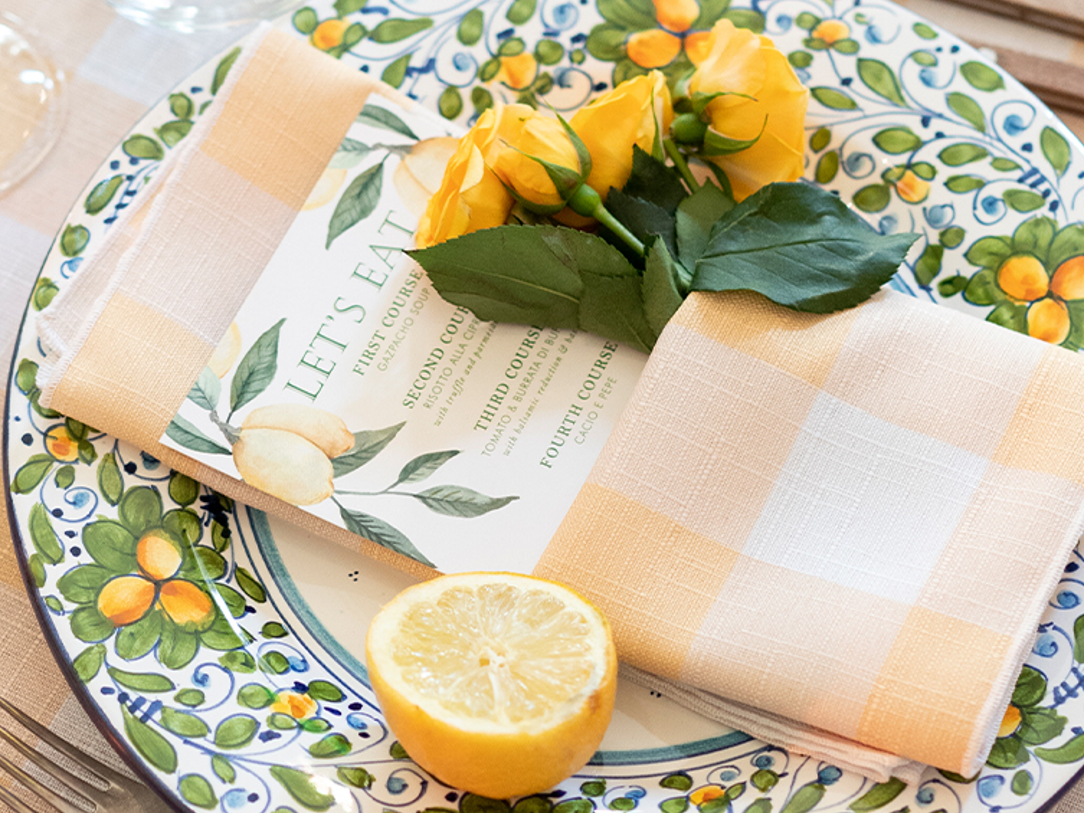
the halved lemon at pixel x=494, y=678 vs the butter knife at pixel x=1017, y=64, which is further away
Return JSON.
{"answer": "butter knife"}

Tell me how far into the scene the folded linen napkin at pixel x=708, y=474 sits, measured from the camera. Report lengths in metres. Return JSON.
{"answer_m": 0.537}

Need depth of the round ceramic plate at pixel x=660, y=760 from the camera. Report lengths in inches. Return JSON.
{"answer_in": 20.8}

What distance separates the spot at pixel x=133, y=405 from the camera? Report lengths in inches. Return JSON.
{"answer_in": 21.3}

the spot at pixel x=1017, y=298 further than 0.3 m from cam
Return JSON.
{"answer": true}

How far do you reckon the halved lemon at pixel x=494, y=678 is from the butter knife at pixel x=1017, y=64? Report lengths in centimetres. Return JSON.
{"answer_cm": 24.2}

